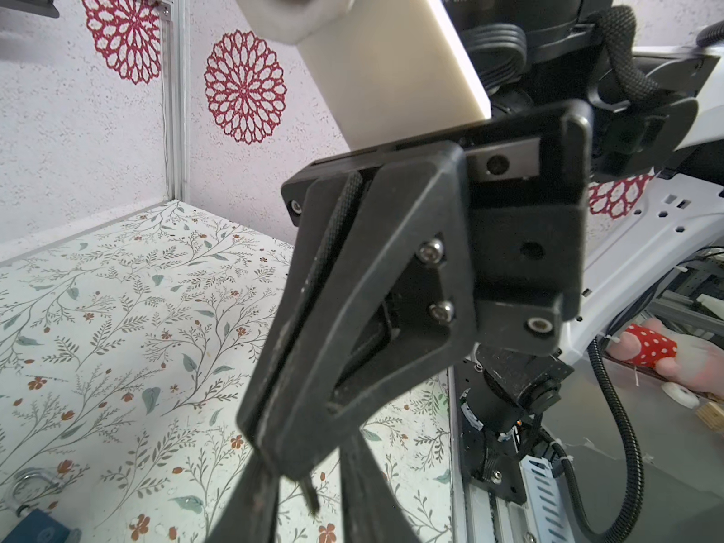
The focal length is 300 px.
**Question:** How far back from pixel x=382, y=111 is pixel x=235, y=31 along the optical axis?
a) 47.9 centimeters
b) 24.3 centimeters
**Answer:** a)

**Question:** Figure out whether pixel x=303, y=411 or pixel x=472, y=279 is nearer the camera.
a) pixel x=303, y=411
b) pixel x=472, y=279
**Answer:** a)

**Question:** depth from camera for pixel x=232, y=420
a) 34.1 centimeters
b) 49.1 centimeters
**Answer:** a)

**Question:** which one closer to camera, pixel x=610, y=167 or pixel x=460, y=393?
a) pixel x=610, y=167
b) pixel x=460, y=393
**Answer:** a)

